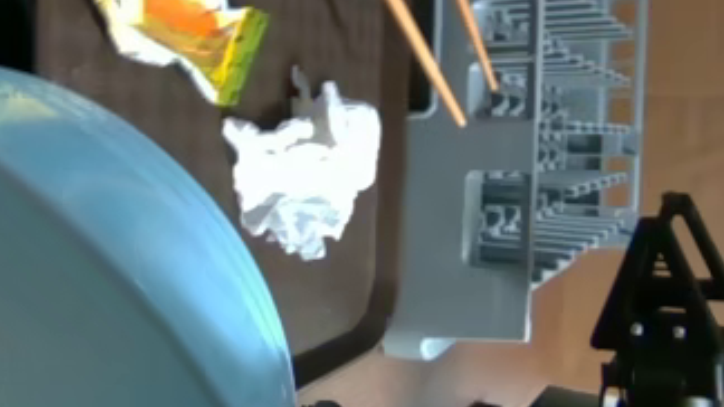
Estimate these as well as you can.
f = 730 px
How much distance separates the camera from the surface at (394,294)?
50.2 centimeters
what's the real distance the surface at (394,294) to the surface at (50,7)
31.7 centimeters
The surface at (497,294) and the surface at (716,175): distance?
62.6 centimeters
How far is the surface at (197,88) from me, looking through this camera?
31.9 centimeters
In this picture, how far from the camera is the surface at (380,68)?
48.5 centimeters
What is the direct line distance between the surface at (197,88) and the surface at (380,68)?
19.0 centimeters
At what distance from the camera does the surface at (716,175) appear?
98.2 centimeters
Report the depth value at the surface at (300,329).
41.8 centimeters
